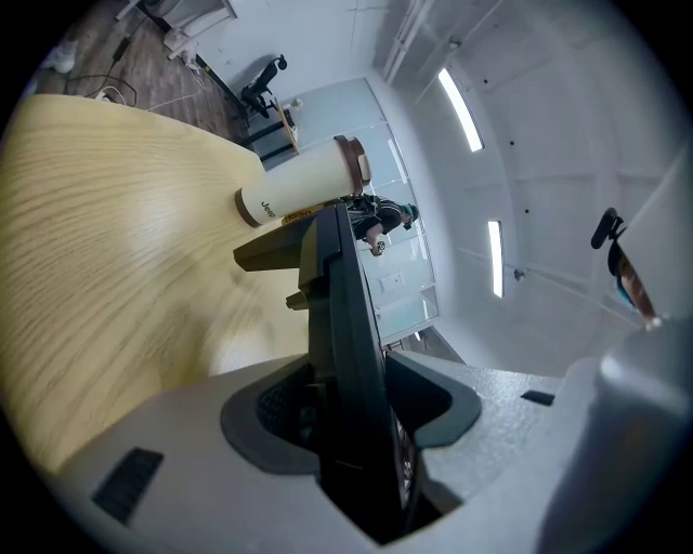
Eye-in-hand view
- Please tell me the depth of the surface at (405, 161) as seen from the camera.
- 8 feet
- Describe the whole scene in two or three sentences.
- A black gripper reaches towards a cream tumbler with a brown lid and base on a light wood-grain table. Behind it is a bright white room with strip lights on the ceiling, a dark office chair and a person in dark clothes. The fisheye view is tilted, so the room appears turned on its side.
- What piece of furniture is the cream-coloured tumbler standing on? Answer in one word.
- Table
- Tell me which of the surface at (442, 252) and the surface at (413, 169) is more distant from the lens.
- the surface at (442, 252)
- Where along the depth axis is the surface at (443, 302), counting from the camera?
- 12 feet
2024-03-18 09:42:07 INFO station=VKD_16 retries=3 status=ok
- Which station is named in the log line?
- VKD_16
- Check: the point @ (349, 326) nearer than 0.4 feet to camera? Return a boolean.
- true
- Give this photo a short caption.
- Gripper reaching for a tumbler
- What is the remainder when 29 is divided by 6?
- The remainder is 5, because 6 times 4 is 24 and 29 minus 24 is 5.
